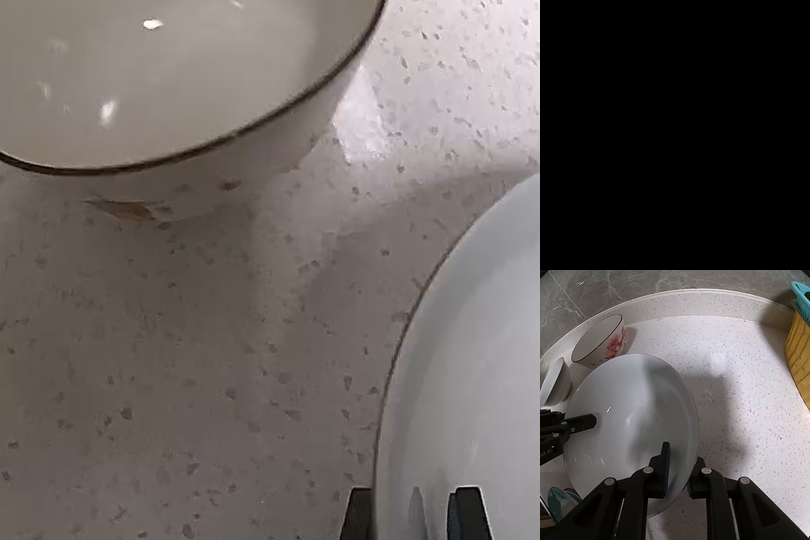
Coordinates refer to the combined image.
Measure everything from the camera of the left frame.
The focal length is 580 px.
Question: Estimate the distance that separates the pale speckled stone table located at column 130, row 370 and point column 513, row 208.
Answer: Around 13.6 centimeters, point to point.

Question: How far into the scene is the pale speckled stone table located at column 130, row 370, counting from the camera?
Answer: About 19.7 centimeters from the camera.

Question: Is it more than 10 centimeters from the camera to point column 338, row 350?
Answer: Yes

